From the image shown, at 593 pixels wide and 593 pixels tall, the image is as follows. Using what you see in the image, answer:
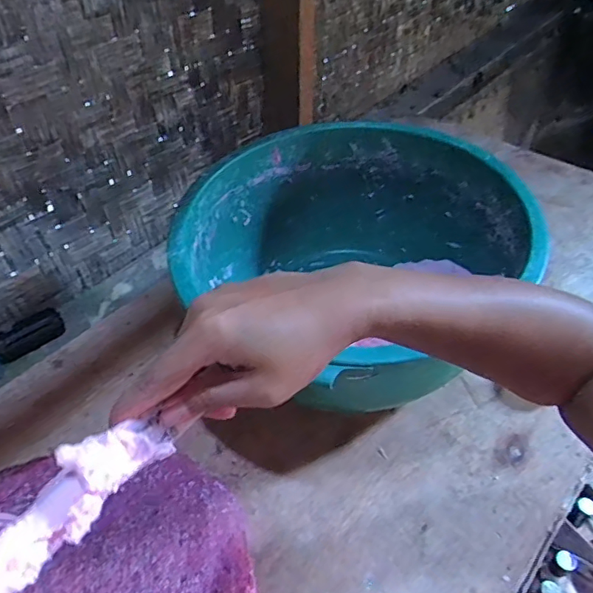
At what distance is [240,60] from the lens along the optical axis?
992 mm

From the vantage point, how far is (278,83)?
3.426ft

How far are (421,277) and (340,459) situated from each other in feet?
1.20

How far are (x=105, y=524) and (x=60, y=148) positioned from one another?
55.8cm

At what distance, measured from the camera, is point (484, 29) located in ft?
5.12

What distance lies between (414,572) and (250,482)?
20.2cm

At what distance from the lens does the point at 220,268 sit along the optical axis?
0.78m

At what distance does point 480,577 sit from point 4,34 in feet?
2.79

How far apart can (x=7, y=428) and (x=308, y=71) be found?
76.6 centimetres

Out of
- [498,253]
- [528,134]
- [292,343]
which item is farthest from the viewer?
[528,134]

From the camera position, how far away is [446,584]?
538 mm

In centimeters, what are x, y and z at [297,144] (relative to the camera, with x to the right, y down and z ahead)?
(0.2, -22.7, 80.2)

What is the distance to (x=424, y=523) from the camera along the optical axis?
585 millimetres

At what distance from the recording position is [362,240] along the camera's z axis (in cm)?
89.2

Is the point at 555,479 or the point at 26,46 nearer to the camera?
the point at 555,479

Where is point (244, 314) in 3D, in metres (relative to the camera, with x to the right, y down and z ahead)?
(-0.027, 0.010, 0.283)

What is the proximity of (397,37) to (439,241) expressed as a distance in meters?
0.74

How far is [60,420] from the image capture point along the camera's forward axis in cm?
68.0

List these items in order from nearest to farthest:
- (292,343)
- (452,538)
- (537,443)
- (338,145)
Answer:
(292,343) → (452,538) → (537,443) → (338,145)

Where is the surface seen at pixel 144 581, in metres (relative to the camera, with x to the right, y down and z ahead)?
(-0.155, 0.291, 0.546)

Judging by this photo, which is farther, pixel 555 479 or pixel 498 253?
pixel 498 253

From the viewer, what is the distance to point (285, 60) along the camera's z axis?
1.00 metres

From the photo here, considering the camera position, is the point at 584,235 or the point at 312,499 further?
the point at 584,235
